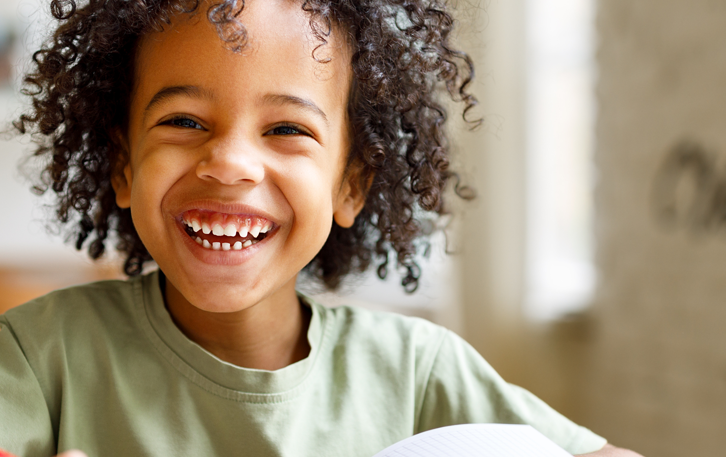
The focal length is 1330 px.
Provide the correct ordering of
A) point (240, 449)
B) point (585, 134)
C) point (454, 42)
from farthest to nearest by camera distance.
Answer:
point (585, 134)
point (454, 42)
point (240, 449)

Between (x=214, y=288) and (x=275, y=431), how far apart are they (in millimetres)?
112

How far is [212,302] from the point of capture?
3.15 ft

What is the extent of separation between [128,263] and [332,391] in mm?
273

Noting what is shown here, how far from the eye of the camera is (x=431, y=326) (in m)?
1.10

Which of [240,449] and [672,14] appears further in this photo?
[672,14]

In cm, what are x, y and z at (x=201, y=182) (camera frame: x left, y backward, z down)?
(12, -96, -3)

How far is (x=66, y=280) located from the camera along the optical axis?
17.6 ft

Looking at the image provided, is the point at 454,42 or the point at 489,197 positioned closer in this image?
the point at 454,42

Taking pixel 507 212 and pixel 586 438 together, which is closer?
pixel 586 438

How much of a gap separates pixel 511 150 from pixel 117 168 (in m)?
2.72

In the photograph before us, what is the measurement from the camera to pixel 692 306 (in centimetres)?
298

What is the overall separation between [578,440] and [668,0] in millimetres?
2254

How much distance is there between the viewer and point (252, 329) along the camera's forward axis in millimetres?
1037

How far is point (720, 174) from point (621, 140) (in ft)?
1.65

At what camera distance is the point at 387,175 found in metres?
1.15

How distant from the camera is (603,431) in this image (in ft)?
11.4

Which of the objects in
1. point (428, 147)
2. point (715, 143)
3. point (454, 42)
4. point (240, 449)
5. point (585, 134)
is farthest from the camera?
point (585, 134)

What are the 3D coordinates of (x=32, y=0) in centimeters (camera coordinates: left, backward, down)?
(135, -550, -93)

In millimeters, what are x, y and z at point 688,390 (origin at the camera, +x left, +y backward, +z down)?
(-735, -2990, 368)

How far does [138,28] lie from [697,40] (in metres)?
2.12

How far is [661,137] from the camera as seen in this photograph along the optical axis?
10.2ft

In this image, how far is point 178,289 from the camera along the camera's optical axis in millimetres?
1008
